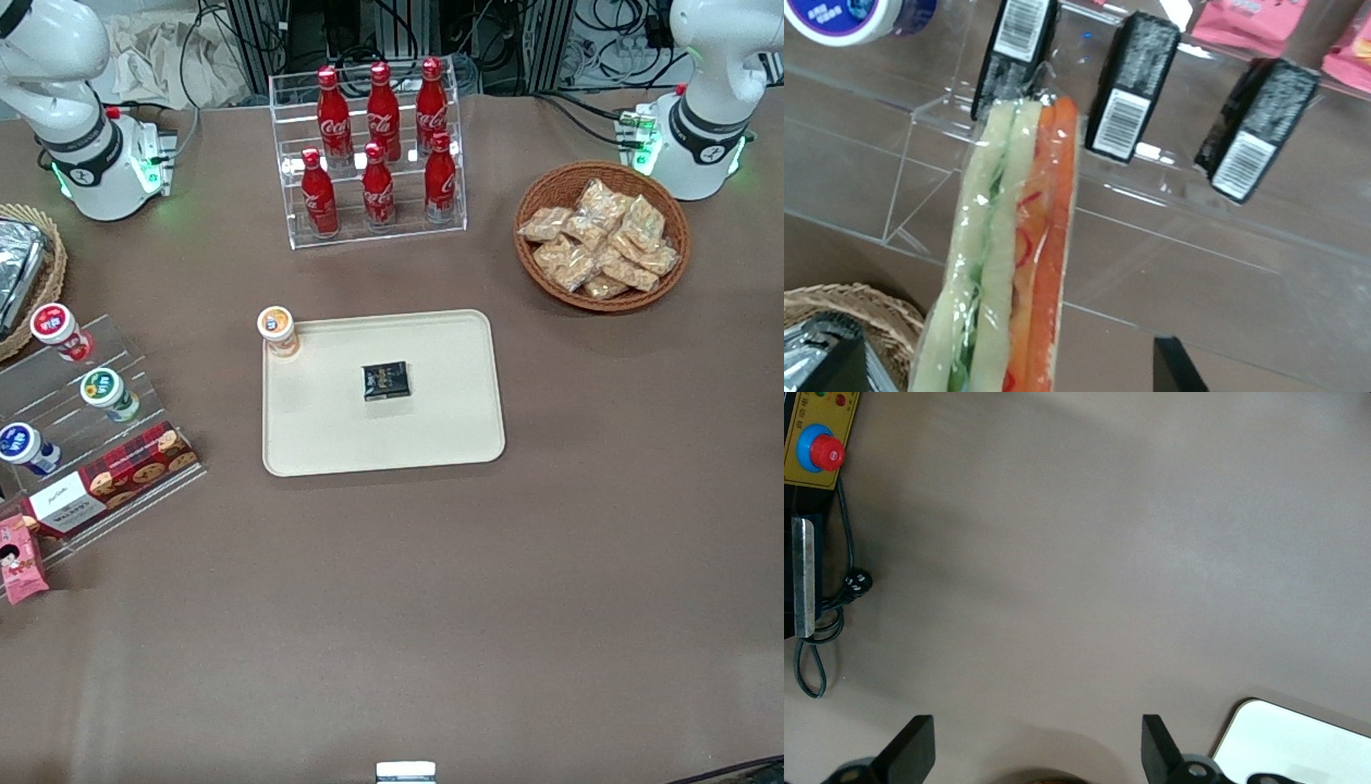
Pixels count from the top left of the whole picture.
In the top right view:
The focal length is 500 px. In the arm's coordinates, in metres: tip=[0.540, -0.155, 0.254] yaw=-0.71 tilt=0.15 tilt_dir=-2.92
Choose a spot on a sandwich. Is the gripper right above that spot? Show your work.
Sandwich: pixel (1003, 275)
Where the gripper would land: (1031, 281)
Gap right in the image ≈ -0.011 m
Gap up in the image ≈ 0.002 m
Image right, in the arm's axes = (cos(yaw), sin(yaw)) = (cos(-0.71), sin(-0.71)) = (0.758, -0.652)
Image up, in the arm's axes = (-sin(yaw), cos(yaw)) = (0.652, 0.758)
Move = gap right × image right + gap up × image up = -0.011 × (0.758, -0.652) + 0.002 × (0.652, 0.758) = (-0.007, 0.009) m
New position = tip + move = (0.540, -0.155) + (-0.007, 0.009) = (0.533, -0.146) m
Distance to move = √((-0.007)² + 0.009²) = 0.011 m
Lined up (within 0.02 m)? 0.011 < 0.02, so yes
